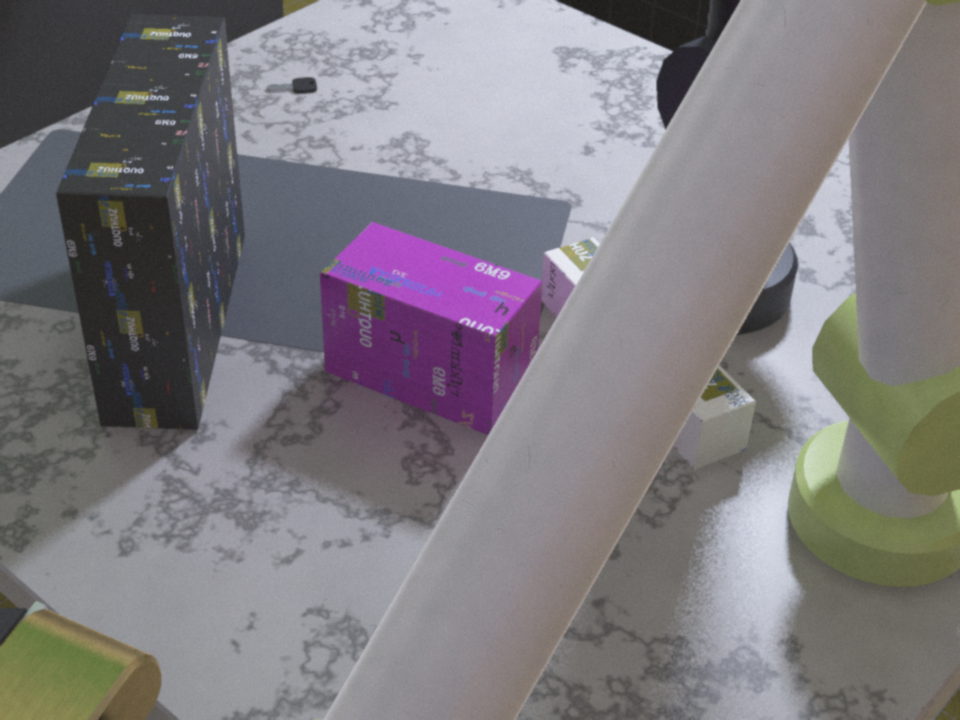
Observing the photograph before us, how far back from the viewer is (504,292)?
34.47 inches

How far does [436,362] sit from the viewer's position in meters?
0.882

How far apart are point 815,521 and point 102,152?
0.439 meters

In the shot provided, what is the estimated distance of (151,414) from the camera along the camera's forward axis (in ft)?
2.907

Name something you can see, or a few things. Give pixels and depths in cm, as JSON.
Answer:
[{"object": "key", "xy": [296, 86], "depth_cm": 119.1}]

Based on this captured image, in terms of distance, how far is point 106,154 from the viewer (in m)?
0.811

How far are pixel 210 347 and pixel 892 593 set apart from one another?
429 millimetres

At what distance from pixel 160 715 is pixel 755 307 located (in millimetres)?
451

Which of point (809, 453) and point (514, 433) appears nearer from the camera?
point (514, 433)

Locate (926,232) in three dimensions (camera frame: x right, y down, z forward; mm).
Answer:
(201, -57, 670)

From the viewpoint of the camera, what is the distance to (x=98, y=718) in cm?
59.4

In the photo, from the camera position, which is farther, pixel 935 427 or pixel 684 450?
pixel 684 450

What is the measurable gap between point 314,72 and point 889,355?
63.0cm

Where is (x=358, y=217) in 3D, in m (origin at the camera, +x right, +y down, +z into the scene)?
(-0.087, -0.102, 1.064)

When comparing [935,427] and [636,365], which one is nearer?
[636,365]

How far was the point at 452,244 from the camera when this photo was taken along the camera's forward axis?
3.420ft

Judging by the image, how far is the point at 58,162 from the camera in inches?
43.53

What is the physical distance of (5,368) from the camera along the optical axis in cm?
93.2
